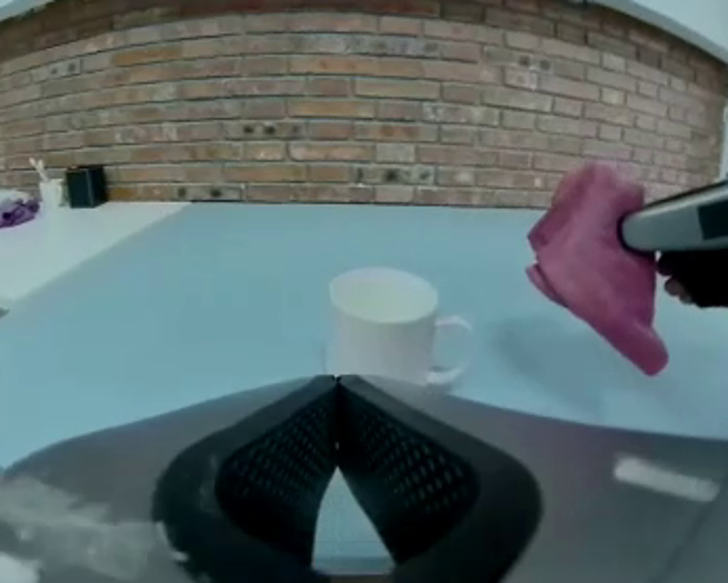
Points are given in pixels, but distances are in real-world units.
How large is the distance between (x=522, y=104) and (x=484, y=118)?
125mm

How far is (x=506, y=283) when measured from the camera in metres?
0.453

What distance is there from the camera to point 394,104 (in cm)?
71.9

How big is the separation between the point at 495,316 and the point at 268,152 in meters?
0.678

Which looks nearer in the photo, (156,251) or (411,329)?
(411,329)

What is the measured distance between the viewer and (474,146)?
78.8 centimetres

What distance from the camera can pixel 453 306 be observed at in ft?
1.291

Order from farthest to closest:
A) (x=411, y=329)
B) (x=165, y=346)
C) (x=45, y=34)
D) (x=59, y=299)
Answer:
(x=45, y=34) → (x=59, y=299) → (x=165, y=346) → (x=411, y=329)

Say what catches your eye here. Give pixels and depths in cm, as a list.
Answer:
- mug (386, 325): 20.8 cm

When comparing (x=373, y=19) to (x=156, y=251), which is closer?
(x=156, y=251)

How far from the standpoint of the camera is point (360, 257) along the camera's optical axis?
1.682 feet

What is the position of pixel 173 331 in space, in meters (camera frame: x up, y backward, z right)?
(-0.051, -0.312, -0.202)

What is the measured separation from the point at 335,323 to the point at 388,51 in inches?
29.63

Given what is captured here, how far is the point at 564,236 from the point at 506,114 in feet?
2.443

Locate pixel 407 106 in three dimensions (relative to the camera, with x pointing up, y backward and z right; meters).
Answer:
(0.469, -0.724, 0.123)

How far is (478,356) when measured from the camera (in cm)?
31.1

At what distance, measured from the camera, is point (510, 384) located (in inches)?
10.97

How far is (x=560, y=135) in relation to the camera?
2.591 feet
